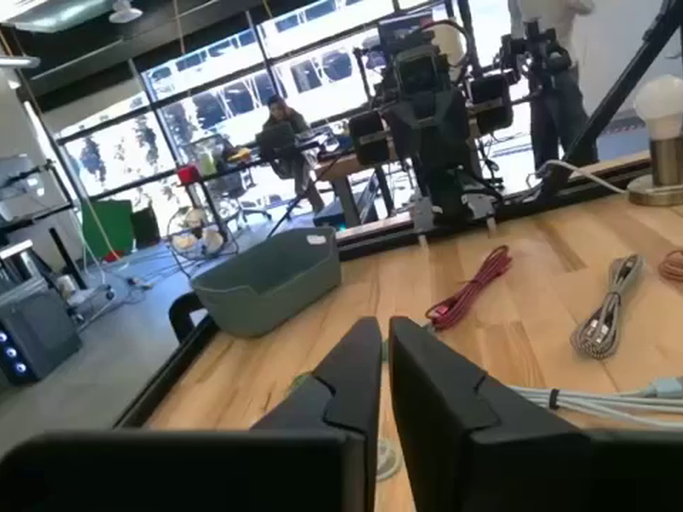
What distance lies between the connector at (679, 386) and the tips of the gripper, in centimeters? 30.3 centimeters.
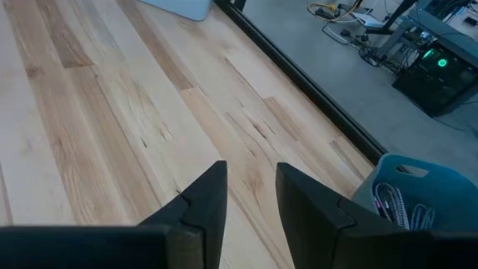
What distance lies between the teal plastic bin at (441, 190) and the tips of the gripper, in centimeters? 38.0 centimeters.
